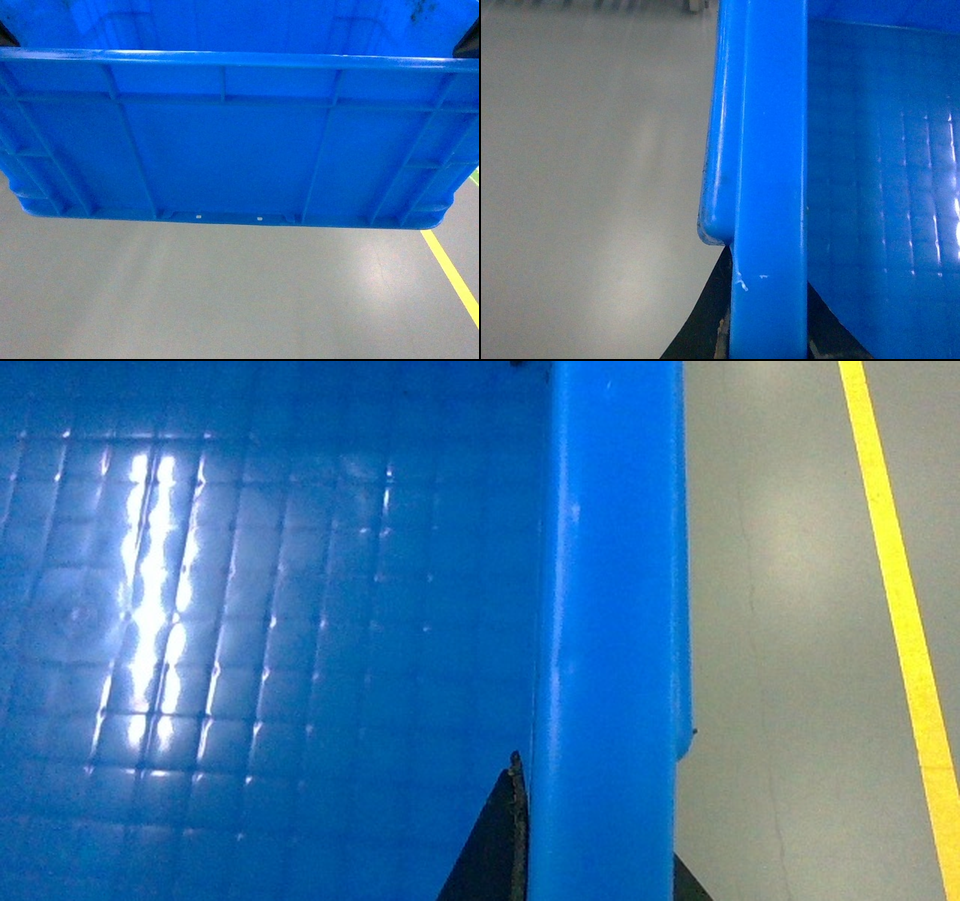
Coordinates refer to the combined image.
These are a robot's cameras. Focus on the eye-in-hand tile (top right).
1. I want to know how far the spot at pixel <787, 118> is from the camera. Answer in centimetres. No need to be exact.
approximately 7 cm
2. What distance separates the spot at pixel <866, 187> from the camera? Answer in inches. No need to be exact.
approximately 9 in
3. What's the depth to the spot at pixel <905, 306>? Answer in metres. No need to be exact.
approximately 0.21 m
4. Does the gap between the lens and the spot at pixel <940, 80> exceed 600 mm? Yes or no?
no
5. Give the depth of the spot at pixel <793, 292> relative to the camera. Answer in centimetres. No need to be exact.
approximately 6 cm
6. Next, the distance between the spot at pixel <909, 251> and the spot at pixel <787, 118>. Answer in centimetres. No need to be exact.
approximately 20 cm
